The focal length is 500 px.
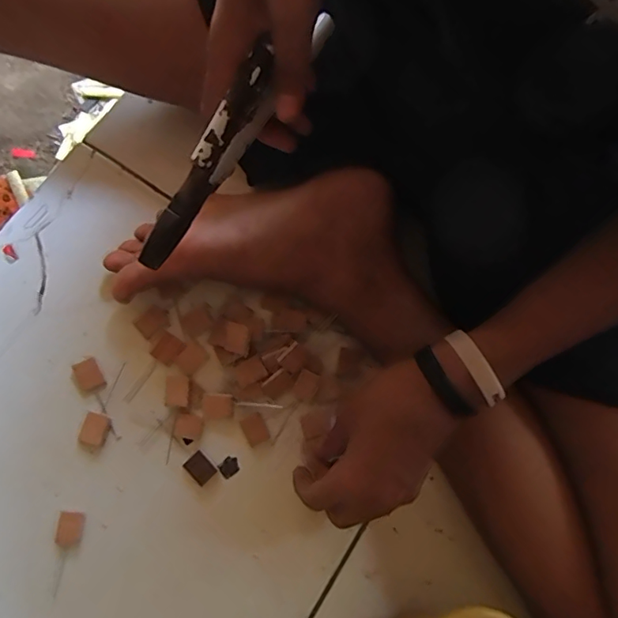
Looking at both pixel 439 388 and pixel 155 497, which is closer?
pixel 439 388

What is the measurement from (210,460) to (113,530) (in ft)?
0.295

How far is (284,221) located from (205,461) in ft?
0.667

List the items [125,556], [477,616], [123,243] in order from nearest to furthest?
[477,616] < [125,556] < [123,243]

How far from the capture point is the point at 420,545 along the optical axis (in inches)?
16.20

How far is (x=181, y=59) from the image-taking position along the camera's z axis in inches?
16.05

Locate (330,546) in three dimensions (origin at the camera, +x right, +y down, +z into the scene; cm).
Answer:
(1.7, 19.1, 39.9)

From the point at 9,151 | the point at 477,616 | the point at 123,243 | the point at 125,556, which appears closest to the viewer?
the point at 477,616

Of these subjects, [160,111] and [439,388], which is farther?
[160,111]

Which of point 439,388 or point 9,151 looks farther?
point 9,151

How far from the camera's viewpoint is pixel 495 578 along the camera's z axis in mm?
398

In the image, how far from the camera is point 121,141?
1.512ft

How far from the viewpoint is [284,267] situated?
39.5 cm

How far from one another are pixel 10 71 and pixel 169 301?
35.8 cm

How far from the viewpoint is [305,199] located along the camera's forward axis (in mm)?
393

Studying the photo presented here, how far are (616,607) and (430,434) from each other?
0.162 meters

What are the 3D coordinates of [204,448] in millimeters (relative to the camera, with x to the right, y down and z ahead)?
(-86, 114, 405)

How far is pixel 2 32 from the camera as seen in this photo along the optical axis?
37.7 centimetres

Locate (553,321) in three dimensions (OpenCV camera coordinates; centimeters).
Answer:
(15.5, 0.8, 31.4)

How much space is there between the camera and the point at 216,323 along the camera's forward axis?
42.9 cm

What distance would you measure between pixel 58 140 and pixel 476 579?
23.81 inches

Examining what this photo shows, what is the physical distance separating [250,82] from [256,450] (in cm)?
27.7

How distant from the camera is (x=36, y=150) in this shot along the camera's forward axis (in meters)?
0.549
